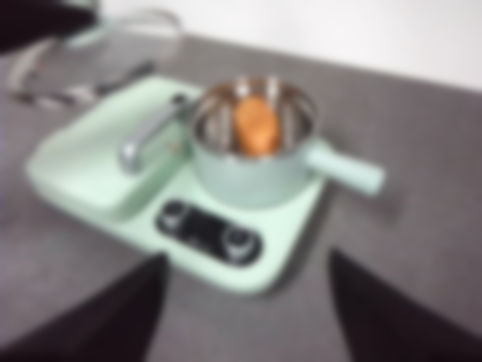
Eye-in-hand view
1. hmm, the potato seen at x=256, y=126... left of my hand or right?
right
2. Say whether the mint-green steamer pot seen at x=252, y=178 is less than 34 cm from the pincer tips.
yes
